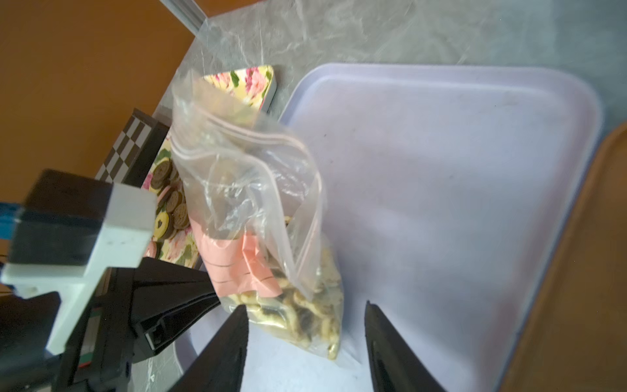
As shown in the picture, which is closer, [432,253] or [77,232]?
[77,232]

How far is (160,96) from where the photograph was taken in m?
0.56

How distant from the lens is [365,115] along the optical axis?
19.6 cm

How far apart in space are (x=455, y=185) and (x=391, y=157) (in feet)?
0.16

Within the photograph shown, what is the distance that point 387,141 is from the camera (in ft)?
0.58

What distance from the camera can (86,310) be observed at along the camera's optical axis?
0.436 ft

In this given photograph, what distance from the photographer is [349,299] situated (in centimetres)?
15.4

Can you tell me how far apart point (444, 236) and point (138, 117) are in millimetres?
521

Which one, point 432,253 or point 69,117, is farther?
point 69,117

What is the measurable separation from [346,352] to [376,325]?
83 mm

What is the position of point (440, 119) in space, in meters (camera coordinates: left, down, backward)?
(-0.098, -0.049, -0.161)

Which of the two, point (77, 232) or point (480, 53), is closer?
point (77, 232)

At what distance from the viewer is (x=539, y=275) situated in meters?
0.11

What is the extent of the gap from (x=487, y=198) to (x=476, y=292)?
51mm

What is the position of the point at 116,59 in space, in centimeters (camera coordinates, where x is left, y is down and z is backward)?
(41.7, -26.9, -47.9)

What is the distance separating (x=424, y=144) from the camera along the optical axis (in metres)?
0.16

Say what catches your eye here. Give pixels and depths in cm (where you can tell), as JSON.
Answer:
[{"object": "lavender tray", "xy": [441, 170], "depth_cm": 15.0}, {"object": "clear ziploc bag", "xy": [258, 190]}]

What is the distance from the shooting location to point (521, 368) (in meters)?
0.10
